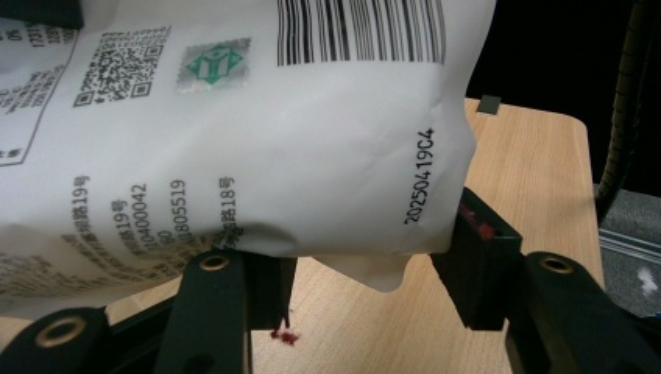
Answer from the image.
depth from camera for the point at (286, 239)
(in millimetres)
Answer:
67
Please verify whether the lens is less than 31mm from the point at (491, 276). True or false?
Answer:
false
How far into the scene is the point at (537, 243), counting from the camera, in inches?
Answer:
8.6
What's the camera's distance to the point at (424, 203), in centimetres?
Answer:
6.7
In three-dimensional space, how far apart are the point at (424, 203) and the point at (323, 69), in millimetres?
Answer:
32
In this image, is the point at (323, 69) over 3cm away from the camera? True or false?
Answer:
true
